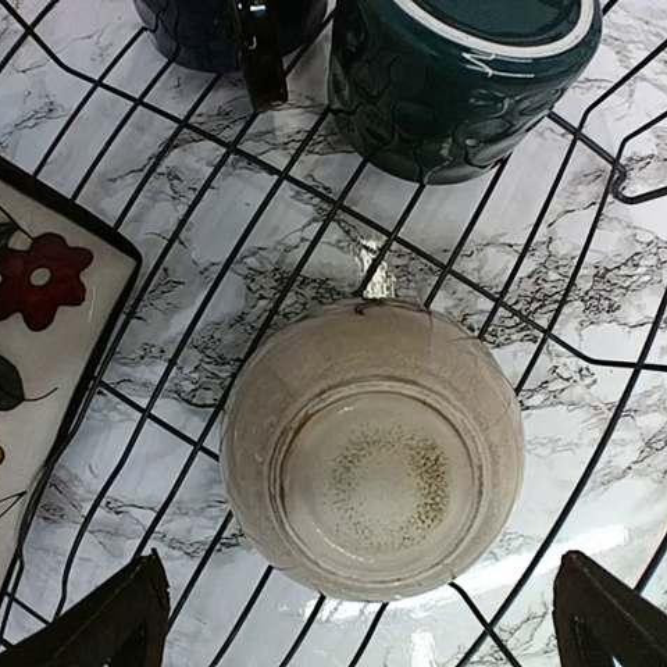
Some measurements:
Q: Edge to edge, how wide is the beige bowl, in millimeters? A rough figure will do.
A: 91 millimeters
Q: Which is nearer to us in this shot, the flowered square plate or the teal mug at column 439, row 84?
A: the teal mug
